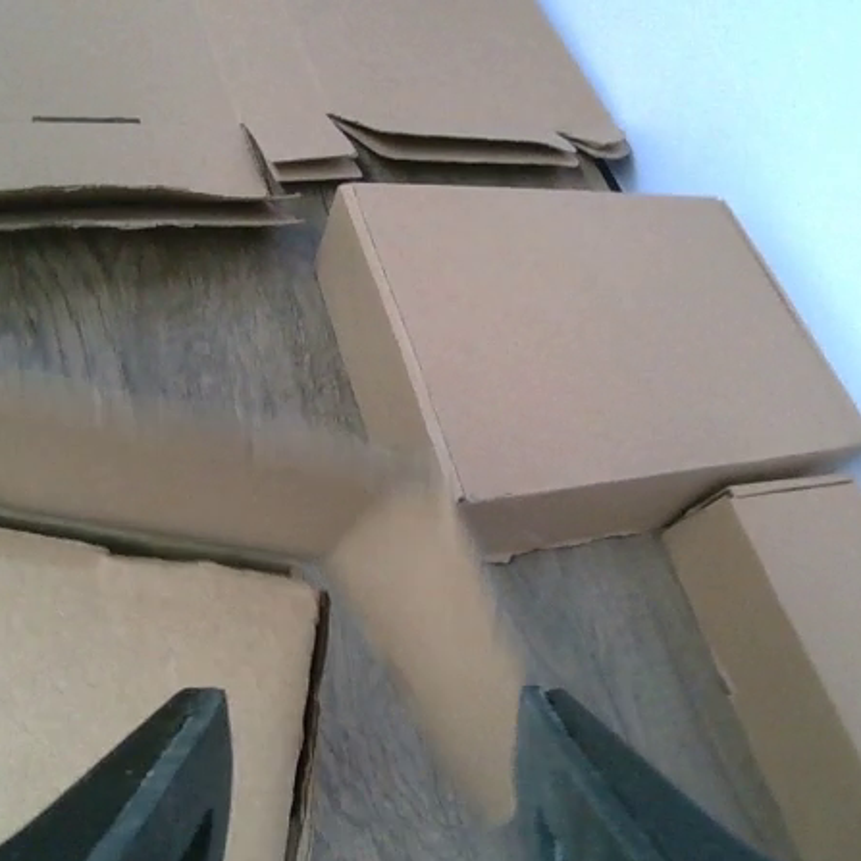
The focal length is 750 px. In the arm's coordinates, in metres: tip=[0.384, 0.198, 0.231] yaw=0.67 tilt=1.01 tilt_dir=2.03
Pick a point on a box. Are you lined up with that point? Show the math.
Box: at (598, 357)
Where the gripper would land if lowered straight down: (174, 845)
Offset right in the image: about 0.169 m
Offset up in the image: about 0.217 m
Image right, in the arm's axes = (cos(yaw), sin(yaw)) = (cos(0.67), sin(0.67)) = (0.784, 0.621)
Image up, in the arm's axes = (-sin(yaw), cos(yaw)) = (-0.621, 0.784)
Move = offset right * image right + offset up * image up = 0.169 * (0.784, 0.621) + 0.217 * (-0.621, 0.784) = (-0.002, 0.275) m
Goal = tip + move = (0.384, 0.198) + (-0.002, 0.275) = (0.382, 0.473) m
Length of the move = sqrt((-0.002)^2 + 0.275^2) = 0.275 m
Lined up (within 0.02 m)? 0.275 >= 0.02, so no
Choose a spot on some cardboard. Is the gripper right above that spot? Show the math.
Cardboard: at (854, 692)
Where the gripper would land if lowered straight down: (174, 845)
Offset right in the image: about 0.281 m
Offset up in the image: about 0.065 m
Image right, in the arm's axes = (cos(yaw), sin(yaw)) = (cos(0.67), sin(0.67)) = (0.784, 0.621)
Image up, in the arm's axes = (-sin(yaw), cos(yaw)) = (-0.621, 0.784)
Move = offset right * image right + offset up * image up = 0.281 * (0.784, 0.621) + 0.065 * (-0.621, 0.784) = (0.180, 0.225) m
Goal = tip + move = (0.384, 0.198) + (0.180, 0.225) = (0.564, 0.423) m
Length of the move = sqrt(0.180^2 + 0.225^2) = 0.288 m
Lined up (within 0.02 m)? 0.288 >= 0.02, so no
